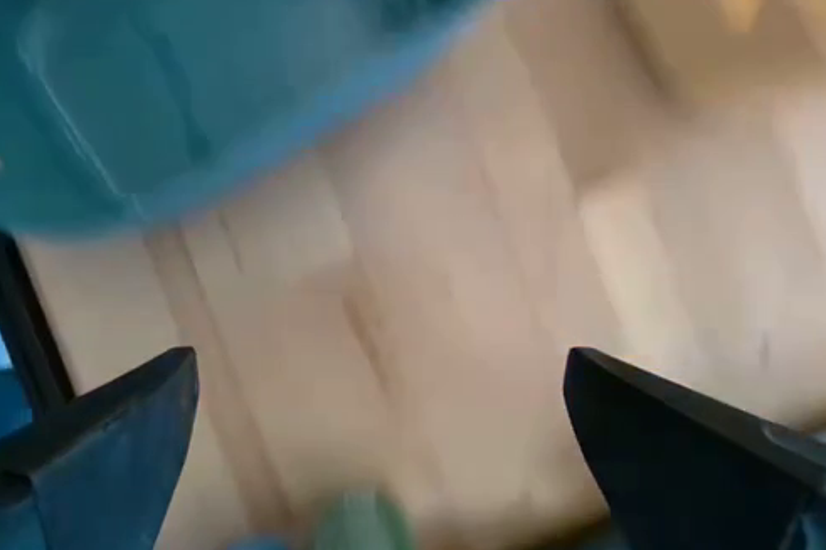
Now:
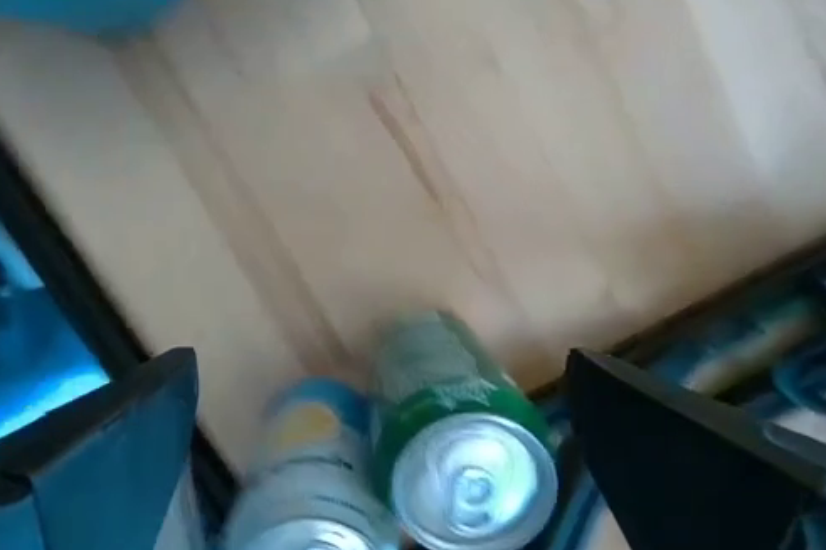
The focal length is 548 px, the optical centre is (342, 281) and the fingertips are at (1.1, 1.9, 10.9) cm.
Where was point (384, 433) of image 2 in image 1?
out of view
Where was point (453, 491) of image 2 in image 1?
out of view
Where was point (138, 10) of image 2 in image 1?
[175, 212]
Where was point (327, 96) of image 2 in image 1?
[309, 294]
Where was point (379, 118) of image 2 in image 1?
[347, 318]
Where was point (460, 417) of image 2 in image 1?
out of view
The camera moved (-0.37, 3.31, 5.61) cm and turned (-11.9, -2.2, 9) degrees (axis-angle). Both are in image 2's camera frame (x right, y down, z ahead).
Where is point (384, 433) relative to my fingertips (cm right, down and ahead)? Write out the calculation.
In image 1: out of view, so can't triangulate
Estimated depth ≈ 19.5 cm
Right of the camera = (x - centre x) · depth / focal length = (384 - 342) · 19.5 / 548 = 1.5 cm
Down from the camera = (y - centre y) · depth / focal length = (433 - 281) · 19.5 / 548 = 5.4 cm
Offset = (right, down, depth) - fingertips = (1.5, 5.4, 19.5) - (1.1, 1.9, 10.9) = (0.4, 3.5, 8.6) cm
Between the fingers? no
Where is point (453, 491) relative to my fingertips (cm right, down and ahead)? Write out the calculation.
In image 1: out of view, so can't triangulate
Estimated depth ≈ 18.7 cm
Right of the camera = (x - centre x) · depth / focal length = (453 - 342) · 18.7 / 548 = 3.8 cm
Down from the camera = (y - centre y) · depth / focal length = (491 - 281) · 18.7 / 548 = 7.2 cm
Offset = (right, down, depth) - fingertips = (3.8, 7.2, 18.7) - (1.1, 1.9, 10.9) = (2.7, 5.3, 7.8) cm
Between the fingers? no
